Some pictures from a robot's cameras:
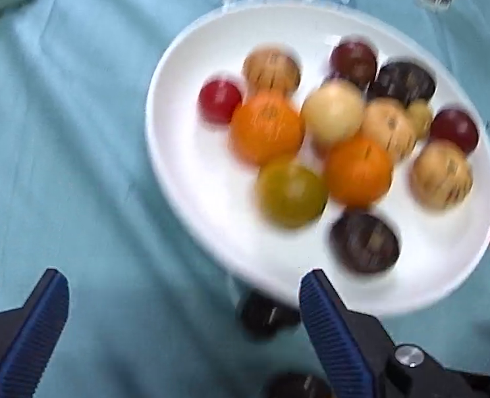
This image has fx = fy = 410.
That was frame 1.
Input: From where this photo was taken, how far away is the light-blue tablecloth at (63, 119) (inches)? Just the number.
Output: 9.8
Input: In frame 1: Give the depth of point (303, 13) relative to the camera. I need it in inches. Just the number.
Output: 12.4
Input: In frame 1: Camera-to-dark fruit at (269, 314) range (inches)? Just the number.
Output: 8.1
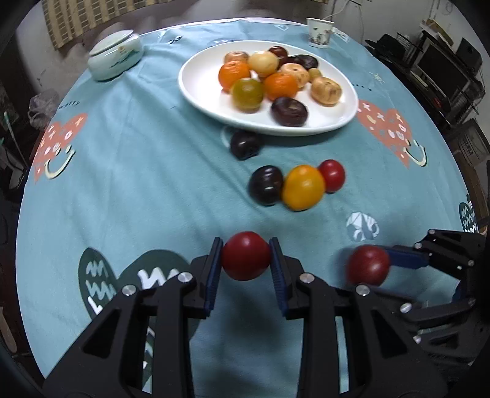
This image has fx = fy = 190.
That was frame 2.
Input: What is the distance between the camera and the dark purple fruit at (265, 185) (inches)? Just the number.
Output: 6.2
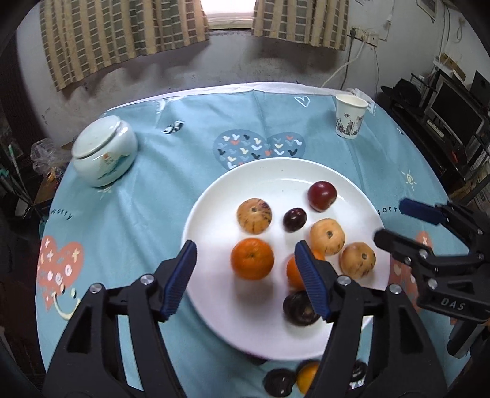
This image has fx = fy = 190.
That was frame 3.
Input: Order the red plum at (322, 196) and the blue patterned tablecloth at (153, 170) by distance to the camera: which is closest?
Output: red plum
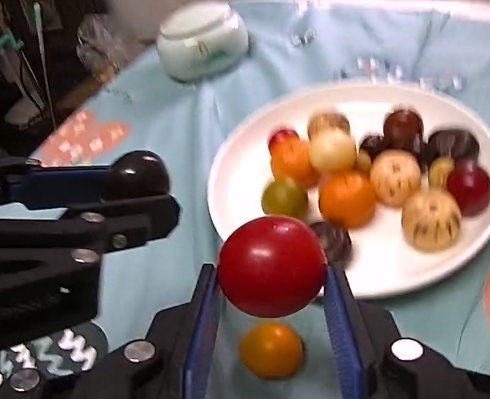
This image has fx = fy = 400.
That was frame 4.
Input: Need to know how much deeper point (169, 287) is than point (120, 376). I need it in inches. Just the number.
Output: 10.1
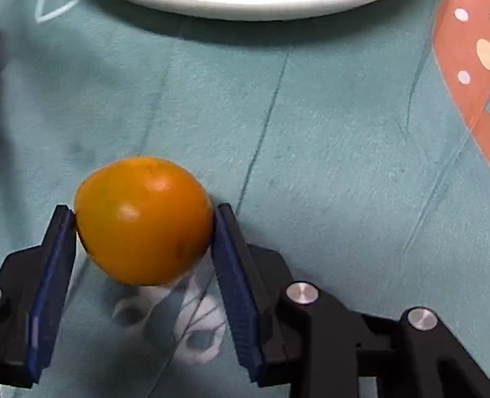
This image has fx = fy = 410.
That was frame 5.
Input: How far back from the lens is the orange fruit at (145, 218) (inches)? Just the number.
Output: 4.1
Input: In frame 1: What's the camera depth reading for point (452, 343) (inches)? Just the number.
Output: 9.1
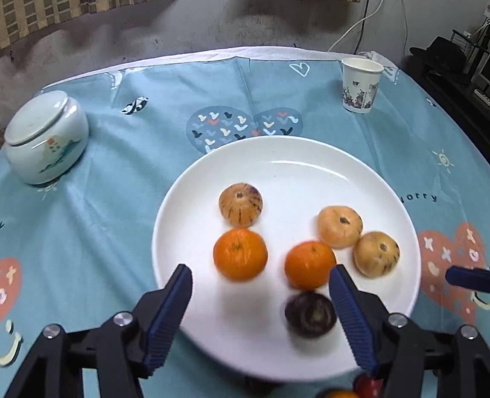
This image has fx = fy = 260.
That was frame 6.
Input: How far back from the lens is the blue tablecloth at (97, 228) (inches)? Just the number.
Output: 9.8
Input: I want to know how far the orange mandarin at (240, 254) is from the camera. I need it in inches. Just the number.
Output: 8.0
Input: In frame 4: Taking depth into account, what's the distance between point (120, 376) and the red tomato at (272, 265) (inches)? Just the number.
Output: 2.2
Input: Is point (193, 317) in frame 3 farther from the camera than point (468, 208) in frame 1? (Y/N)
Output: N
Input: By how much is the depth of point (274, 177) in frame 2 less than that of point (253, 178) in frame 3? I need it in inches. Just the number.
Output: 3.9
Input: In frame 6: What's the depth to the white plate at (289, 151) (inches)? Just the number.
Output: 11.9
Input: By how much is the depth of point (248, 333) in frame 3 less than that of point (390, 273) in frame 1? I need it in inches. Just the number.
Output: 3.3
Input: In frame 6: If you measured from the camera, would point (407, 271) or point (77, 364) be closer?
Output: point (77, 364)
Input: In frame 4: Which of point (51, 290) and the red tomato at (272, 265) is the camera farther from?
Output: red tomato at (272, 265)
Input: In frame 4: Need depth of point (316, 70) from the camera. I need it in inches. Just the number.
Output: 19.6
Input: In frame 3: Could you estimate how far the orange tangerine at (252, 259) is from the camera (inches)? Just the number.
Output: 6.8
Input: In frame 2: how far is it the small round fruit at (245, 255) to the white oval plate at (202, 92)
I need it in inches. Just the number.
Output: 8.4
